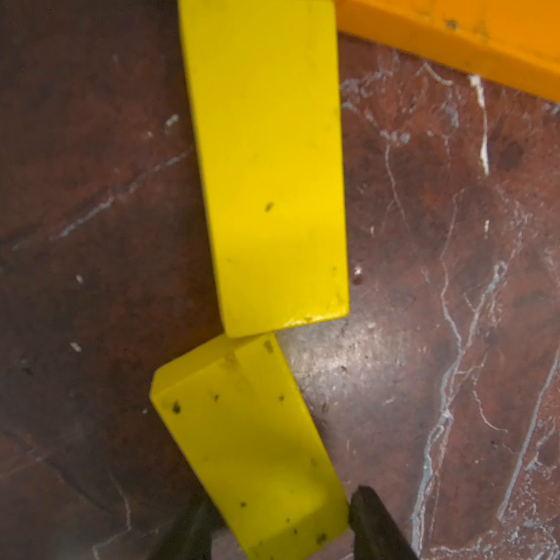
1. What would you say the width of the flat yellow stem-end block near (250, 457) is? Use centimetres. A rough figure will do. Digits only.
3
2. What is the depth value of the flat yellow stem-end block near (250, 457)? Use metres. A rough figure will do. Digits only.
0.08
